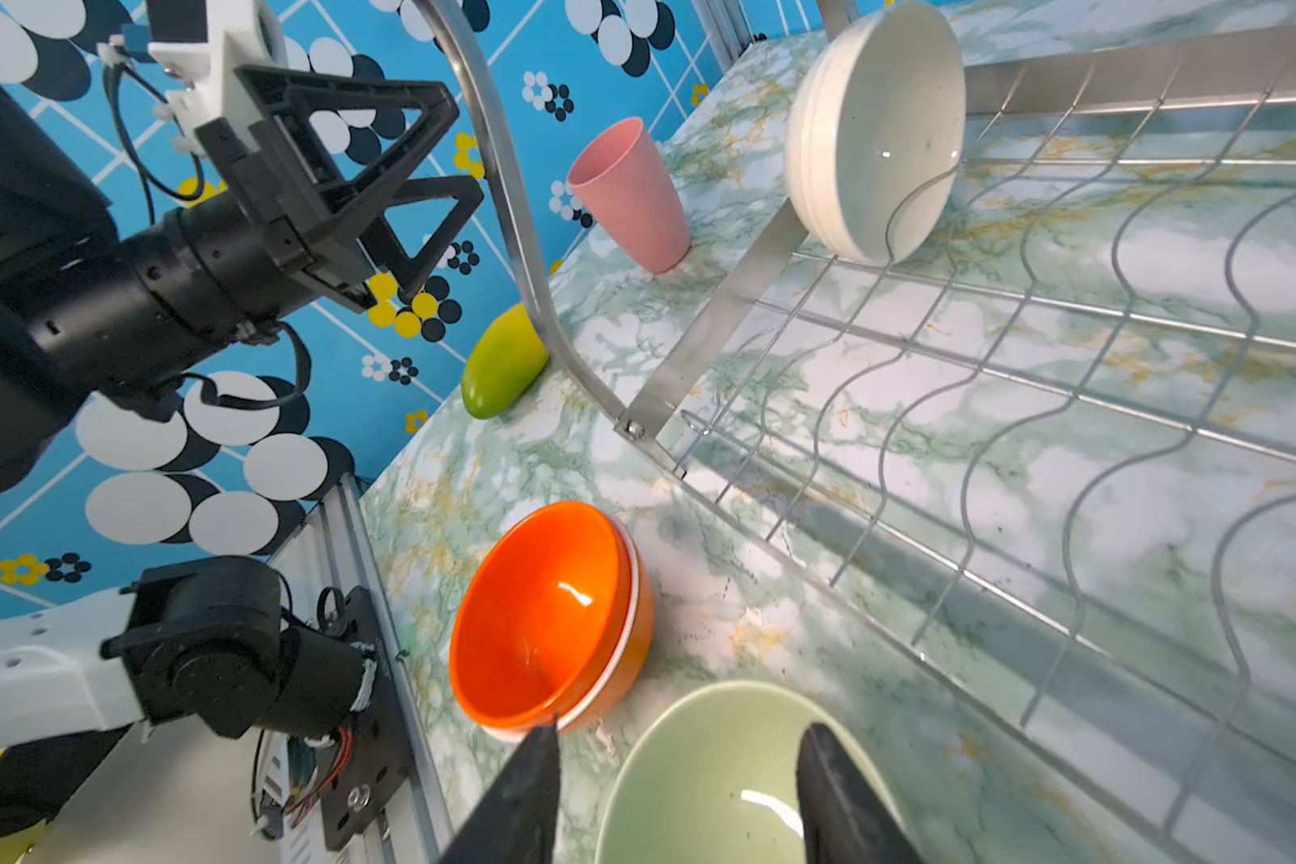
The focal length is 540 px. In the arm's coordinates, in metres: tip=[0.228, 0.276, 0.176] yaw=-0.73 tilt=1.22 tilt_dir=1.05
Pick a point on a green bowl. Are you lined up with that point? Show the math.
Green bowl: at (695, 853)
Spot straight below the gripper: (873, 855)
Offset right in the picture ≈ -0.067 m
Offset up in the picture ≈ 0.002 m
Picture right, in the arm's axes = (cos(yaw), sin(yaw)) = (cos(-0.73), sin(-0.73)) = (0.745, -0.667)
Picture up, in the arm's axes = (-sin(yaw), cos(yaw)) = (0.667, 0.745)
Move = offset right × picture right + offset up × picture up = -0.067 × (0.745, -0.667) + 0.002 × (0.667, 0.745) = (-0.049, 0.046) m
New position = tip + move = (0.228, 0.276) + (-0.049, 0.046) = (0.179, 0.322) m
Distance to move = √((-0.049)² + 0.046²) = 0.067 m
Lined up (within 0.02 m)? 0.067 ≥ 0.02, so no
